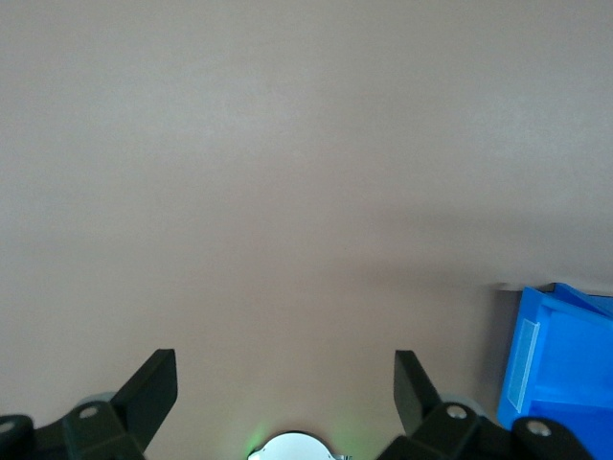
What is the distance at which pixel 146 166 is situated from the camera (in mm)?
616

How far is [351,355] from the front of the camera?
2.151ft

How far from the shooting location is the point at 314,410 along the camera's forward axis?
0.684 metres

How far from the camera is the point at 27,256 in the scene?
664mm

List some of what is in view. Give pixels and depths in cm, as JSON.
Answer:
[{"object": "bin", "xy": [565, 375], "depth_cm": 63.1}]

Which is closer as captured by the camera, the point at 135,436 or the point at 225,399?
the point at 135,436

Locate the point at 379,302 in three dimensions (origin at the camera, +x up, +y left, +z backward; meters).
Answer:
(-0.116, -0.120, -0.633)

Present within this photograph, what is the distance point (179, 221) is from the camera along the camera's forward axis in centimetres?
63.1

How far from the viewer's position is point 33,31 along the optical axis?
0.586 meters

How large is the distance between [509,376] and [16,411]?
93.2 cm

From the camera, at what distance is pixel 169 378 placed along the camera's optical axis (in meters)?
0.146

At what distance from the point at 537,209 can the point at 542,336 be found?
0.198 m

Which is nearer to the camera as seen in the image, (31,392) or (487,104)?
(487,104)

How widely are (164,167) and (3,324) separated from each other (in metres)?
0.447

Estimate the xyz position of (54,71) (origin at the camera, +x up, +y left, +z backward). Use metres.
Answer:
(0.264, 0.414, -0.596)

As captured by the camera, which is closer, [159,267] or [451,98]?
[451,98]

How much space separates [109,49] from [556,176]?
0.729 m

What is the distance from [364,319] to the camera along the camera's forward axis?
641 millimetres
